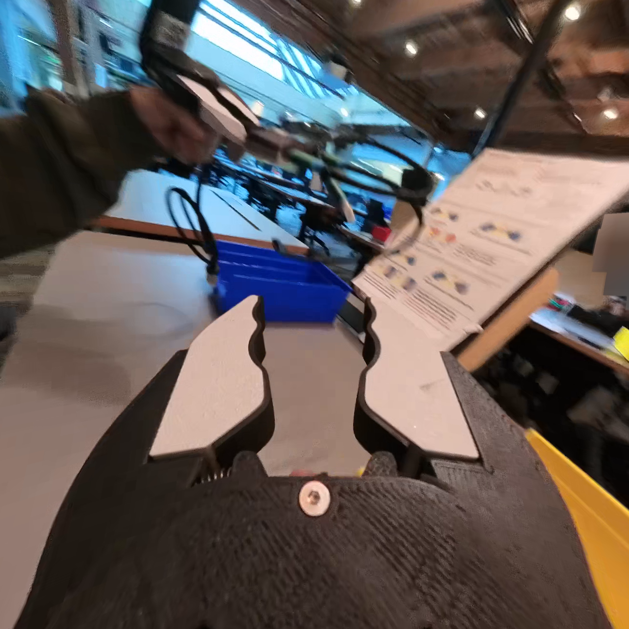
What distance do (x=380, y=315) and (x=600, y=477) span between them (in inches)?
70.40

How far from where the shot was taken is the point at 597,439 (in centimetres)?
121.2

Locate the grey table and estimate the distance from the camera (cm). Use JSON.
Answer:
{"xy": [102, 306], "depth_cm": 45.7}

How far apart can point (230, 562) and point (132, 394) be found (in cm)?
36.1

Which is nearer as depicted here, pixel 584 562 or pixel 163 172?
pixel 584 562

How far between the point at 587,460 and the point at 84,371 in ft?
6.159

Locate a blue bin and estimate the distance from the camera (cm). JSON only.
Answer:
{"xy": [282, 289], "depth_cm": 53.6}

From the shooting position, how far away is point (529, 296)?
0.412m

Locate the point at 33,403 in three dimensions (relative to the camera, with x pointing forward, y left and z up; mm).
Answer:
(283, 301, -96)

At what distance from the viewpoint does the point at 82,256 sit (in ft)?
1.903

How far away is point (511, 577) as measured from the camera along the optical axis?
41 millimetres

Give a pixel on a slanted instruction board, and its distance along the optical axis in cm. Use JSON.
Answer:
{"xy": [476, 245], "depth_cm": 50.3}

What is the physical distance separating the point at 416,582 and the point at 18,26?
7.032 metres

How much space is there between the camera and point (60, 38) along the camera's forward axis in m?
3.318

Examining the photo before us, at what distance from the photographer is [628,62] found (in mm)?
3280

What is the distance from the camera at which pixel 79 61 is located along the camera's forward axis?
3544 mm

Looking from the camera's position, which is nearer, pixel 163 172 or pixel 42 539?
pixel 42 539

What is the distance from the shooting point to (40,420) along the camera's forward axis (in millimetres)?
271

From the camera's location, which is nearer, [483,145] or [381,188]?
[381,188]

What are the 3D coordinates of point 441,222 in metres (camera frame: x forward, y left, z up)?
(0.581, -0.279, 0.203)
